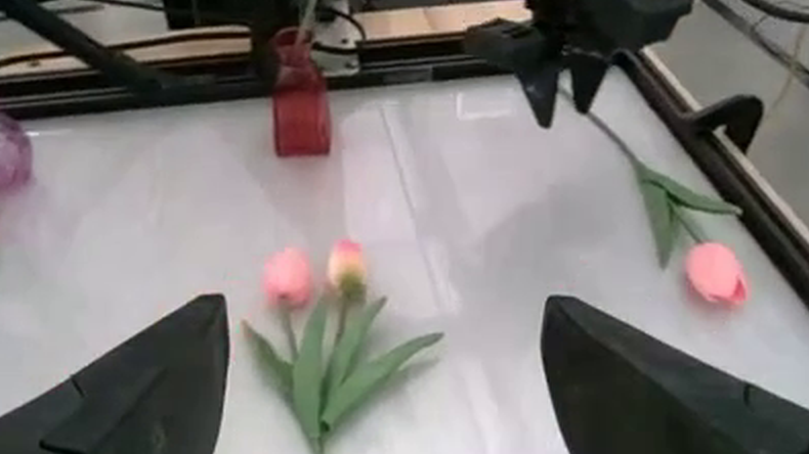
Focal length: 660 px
Query: To get the tool pointing straight at the green stem at <320, 452>, which way do I go and by how much, in meters?
Result: 0.015 m to the left and 0.221 m down
Query: Let me know the depth of the green stem at <320, 452>. Measure in meters.
Result: roughly 0.400 m
